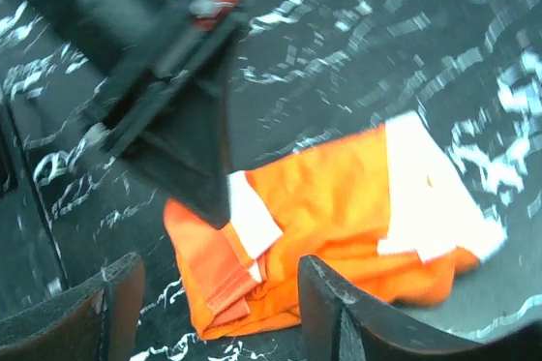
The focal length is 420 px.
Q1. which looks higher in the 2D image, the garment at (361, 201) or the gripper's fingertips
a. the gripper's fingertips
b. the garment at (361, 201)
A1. b

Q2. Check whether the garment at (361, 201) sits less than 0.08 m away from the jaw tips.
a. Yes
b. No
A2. b

